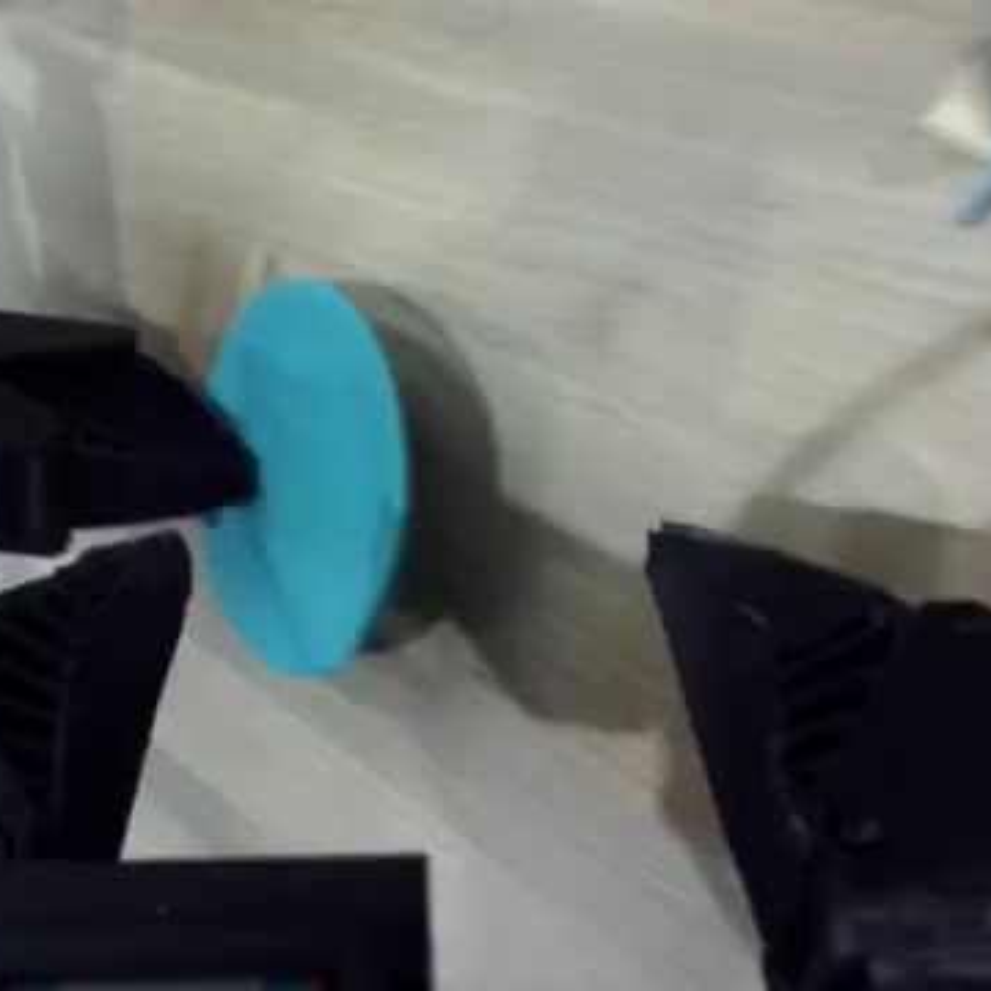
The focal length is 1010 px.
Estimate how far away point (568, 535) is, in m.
0.270
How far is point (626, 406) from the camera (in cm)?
25.9
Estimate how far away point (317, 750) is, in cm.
32.5
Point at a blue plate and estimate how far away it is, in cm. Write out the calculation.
Position in the image: (312, 469)
Endpoints: (296, 676), (317, 283)
Size in pixels = sqrt((317 - 296)**2 + (676 - 283)**2) = 394 px
True size ~ 11.2 cm
Depth = focal length * true size / size in pixels = 1010 * 11.2 / 394 = 28.7 cm
